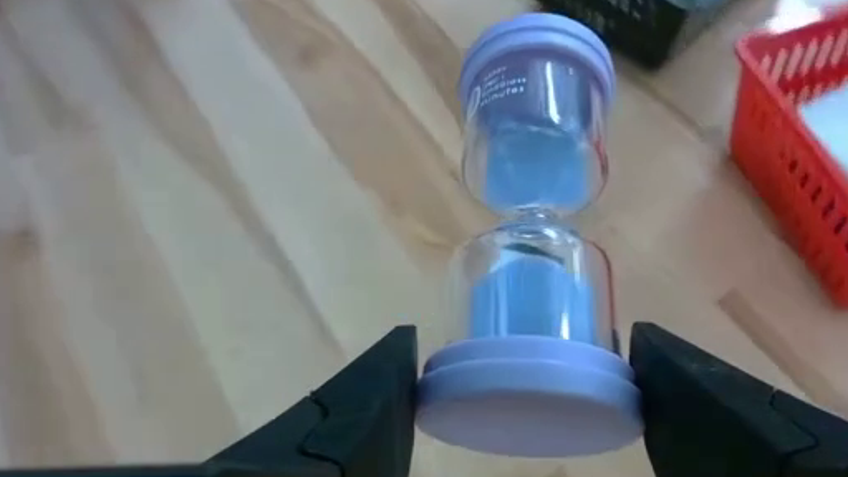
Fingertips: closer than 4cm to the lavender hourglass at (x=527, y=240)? Yes
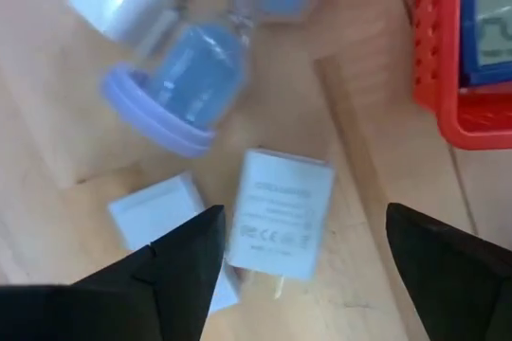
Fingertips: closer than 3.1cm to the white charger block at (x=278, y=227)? Yes
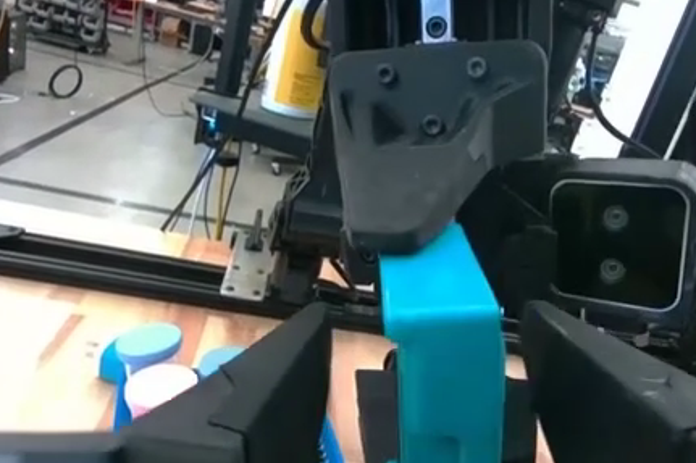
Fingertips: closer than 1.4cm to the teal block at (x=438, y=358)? No
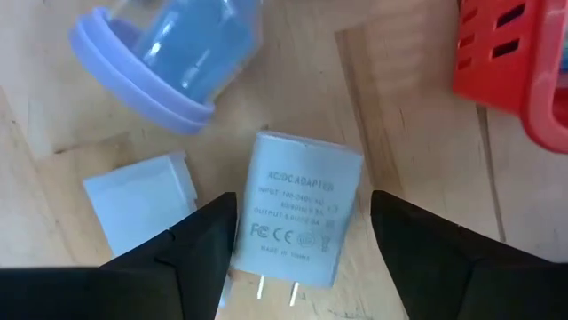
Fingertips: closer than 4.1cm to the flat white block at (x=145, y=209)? No
